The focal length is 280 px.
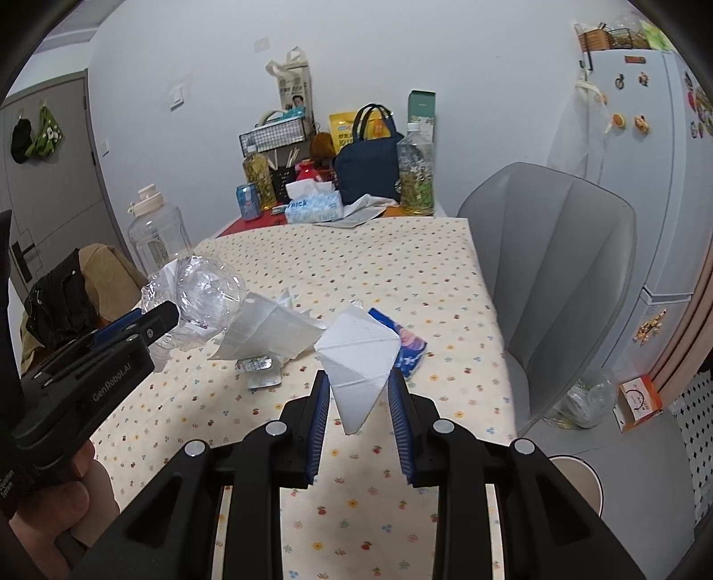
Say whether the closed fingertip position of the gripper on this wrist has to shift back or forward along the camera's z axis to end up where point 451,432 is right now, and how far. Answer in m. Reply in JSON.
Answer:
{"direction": "back", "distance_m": 0.057}

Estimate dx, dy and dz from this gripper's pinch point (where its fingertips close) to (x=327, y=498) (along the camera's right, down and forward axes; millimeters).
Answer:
(-25, 120, 53)

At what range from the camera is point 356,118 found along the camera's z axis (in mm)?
636

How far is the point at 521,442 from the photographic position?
63 millimetres

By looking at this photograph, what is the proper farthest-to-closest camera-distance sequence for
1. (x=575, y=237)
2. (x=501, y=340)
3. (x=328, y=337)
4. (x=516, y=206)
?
1. (x=516, y=206)
2. (x=575, y=237)
3. (x=501, y=340)
4. (x=328, y=337)

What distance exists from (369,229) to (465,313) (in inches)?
12.72

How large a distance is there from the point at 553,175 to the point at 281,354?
68.5cm

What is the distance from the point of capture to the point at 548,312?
0.502 meters

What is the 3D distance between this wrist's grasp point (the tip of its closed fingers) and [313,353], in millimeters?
194

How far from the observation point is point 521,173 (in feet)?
1.747

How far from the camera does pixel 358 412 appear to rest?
118 mm

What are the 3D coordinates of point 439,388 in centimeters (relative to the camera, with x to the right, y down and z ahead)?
(8.4, 8.3, 25.7)

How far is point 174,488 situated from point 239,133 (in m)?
1.232

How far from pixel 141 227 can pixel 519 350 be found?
0.880 metres

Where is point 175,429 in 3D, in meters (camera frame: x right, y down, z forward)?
(-0.204, 0.139, 0.236)

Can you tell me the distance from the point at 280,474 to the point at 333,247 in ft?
1.646

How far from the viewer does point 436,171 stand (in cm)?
93.7

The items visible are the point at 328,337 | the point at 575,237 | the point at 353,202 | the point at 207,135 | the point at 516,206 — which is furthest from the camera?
the point at 207,135

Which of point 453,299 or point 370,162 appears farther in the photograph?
point 370,162

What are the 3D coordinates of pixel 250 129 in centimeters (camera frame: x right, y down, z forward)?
(-43.3, -72.2, 89.2)

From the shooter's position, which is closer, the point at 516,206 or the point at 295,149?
the point at 516,206

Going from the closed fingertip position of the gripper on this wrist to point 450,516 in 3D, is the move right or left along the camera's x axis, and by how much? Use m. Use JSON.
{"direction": "right", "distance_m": 0.019}

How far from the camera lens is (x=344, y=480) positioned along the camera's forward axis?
0.194 meters

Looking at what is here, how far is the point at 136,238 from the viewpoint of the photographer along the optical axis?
0.370 m

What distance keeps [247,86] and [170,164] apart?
562mm

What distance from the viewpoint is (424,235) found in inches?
20.93
